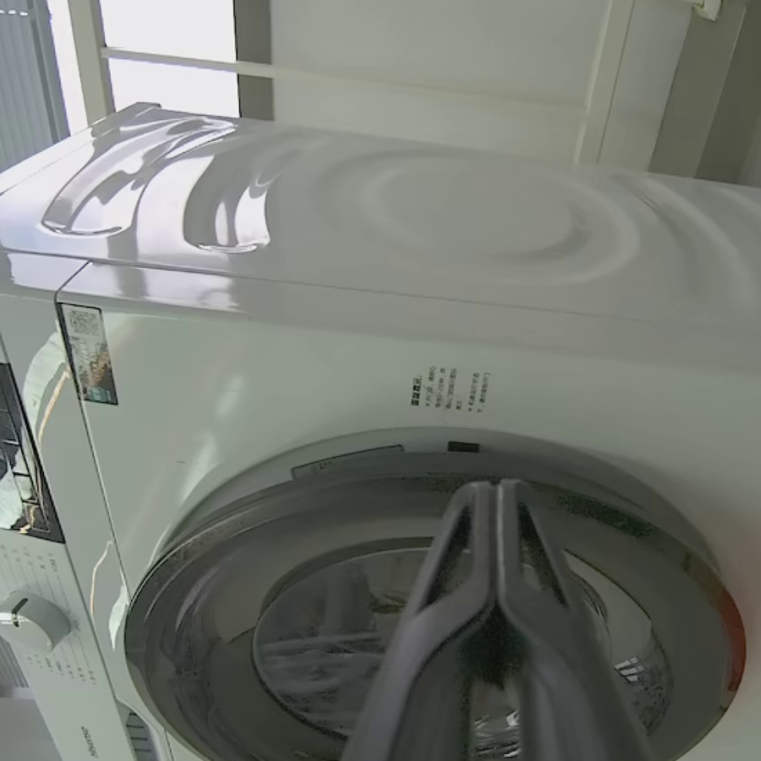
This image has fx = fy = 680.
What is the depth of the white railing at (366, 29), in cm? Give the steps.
True span ≈ 90.0 cm
Opposite edges: (73, 29), (627, 29)
Span in pixels = 627 - 73 = 554 px
Distance from the camera = focal length * true span / span in pixels = 680 * 90.0 / 554 = 110.5 cm
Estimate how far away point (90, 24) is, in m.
1.091
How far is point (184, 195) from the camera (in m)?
0.531
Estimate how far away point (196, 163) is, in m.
0.592
